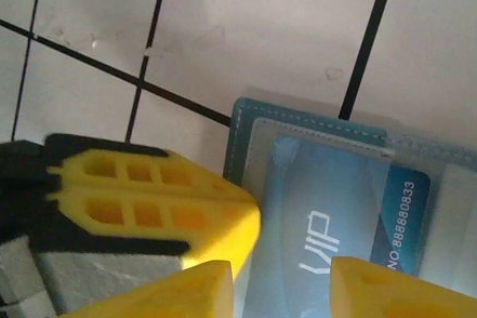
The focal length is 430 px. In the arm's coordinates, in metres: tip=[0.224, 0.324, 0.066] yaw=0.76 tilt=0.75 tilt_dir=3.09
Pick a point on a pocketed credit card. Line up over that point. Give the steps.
Pocketed credit card: pixel (333, 200)
Going straight down, the gripper lands at: (359, 240)
Error right in the image ~ -0.007 m
Error up in the image ~ 0.013 m
Image right, in the arm's axes = (cos(yaw), sin(yaw)) = (cos(0.76), sin(0.76)) = (0.725, 0.689)
Image up, in the arm's axes = (-sin(yaw), cos(yaw)) = (-0.689, 0.725)
Move = error right * image right + error up * image up = -0.007 * (0.725, 0.689) + 0.013 * (-0.689, 0.725) = (-0.014, 0.005) m
Target = tip + move = (0.224, 0.324) + (-0.014, 0.005) = (0.210, 0.329) m
Length of the move = sqrt((-0.014)**2 + 0.005**2) = 0.015 m
Lined up already (within 0.02 m)? 0.015 < 0.02, so yes
